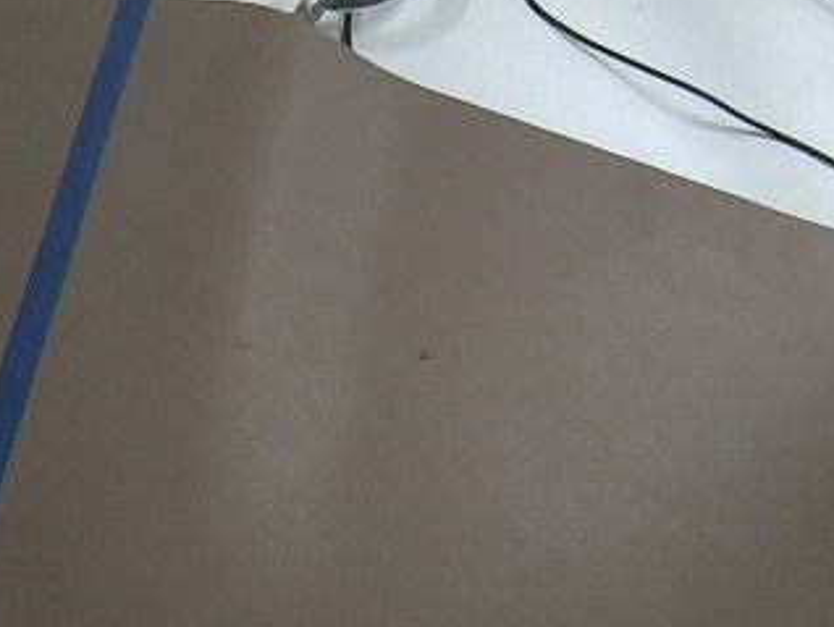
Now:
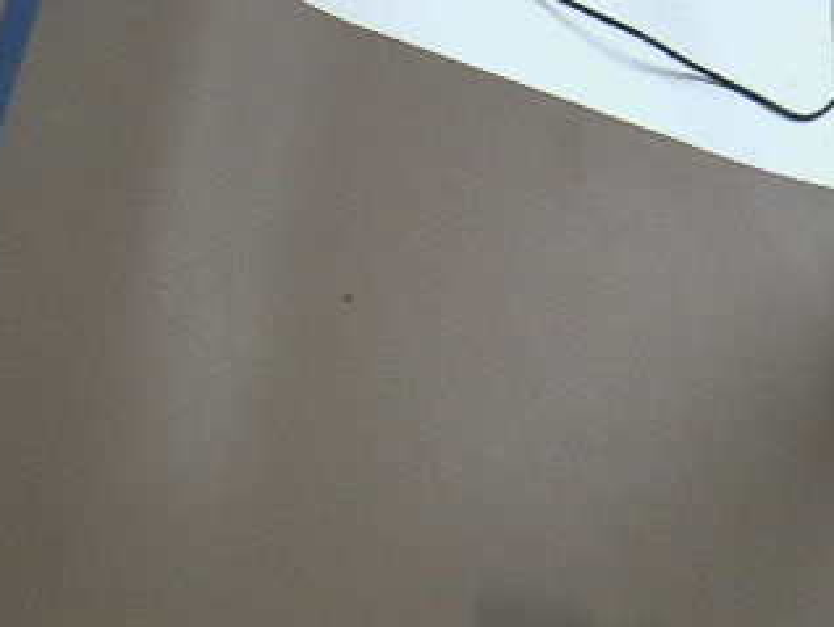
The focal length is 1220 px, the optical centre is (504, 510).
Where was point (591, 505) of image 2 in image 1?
[664, 561]
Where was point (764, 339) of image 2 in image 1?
[832, 395]
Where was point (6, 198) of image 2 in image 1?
[96, 261]
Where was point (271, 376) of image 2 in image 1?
[351, 435]
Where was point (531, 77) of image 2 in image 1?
[590, 134]
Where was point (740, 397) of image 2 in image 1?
[810, 453]
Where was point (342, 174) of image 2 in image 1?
[417, 235]
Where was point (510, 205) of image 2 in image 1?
[580, 264]
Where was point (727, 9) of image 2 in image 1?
[782, 65]
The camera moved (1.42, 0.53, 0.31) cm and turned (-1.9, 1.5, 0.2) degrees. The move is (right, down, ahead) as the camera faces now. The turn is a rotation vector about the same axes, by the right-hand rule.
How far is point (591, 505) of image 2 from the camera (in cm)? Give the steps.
Same point in image 1: (664, 561)
Lens distortion: small
With the camera's turn undone = (664, 561) rotated by (1.9, -1.5, -0.2) degrees = (632, 520)
Shift in x = 632 − 591 = 41 px
Pixels from centre = 632 − 504 = 128 px
Depth = (focal length × move right − pixels from centre × move ahead) / shift = (1220 × 1.42 − 128 × 0.31) / 41 = (1732.4 − 39.68) / 41 = 1692.72 / 41 = 41.3 cm
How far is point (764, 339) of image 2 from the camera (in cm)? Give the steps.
Same point in image 1: (832, 395)
Lens distortion: small
With the camera's turn undone = (832, 395) rotated by (1.9, -1.5, -0.2) degrees = (799, 354)
Shift in x = 799 − 764 = 35 px
Pixels from centre = 799 − 504 = 295 px
Depth = (focal length × move right − pixels from centre × move ahead) / shift = (1220 × 1.42 − 295 × 0.31) / 35 = (1732.4 − 91.45) / 35 = 1640.95 / 35 = 46.9 cm
